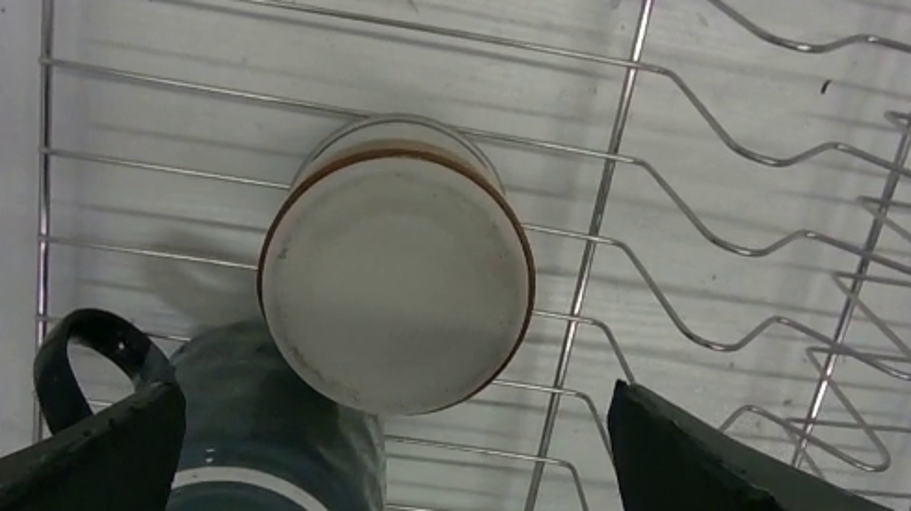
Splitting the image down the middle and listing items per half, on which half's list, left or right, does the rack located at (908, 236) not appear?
left
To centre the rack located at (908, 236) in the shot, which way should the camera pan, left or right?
right
